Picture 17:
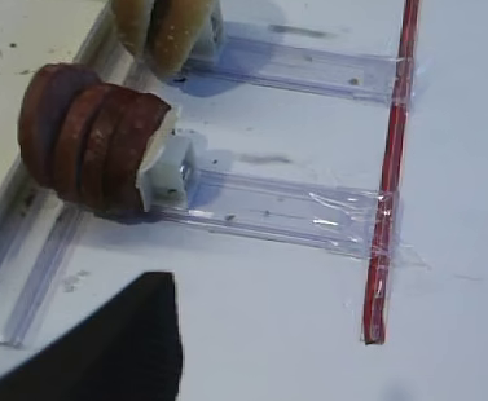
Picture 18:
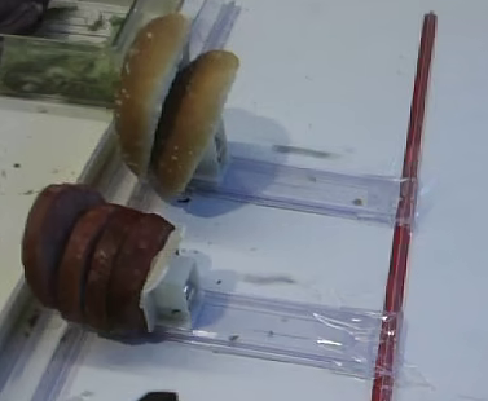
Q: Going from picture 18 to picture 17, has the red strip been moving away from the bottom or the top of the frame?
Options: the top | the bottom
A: the bottom
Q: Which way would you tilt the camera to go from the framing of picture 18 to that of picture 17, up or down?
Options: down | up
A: down
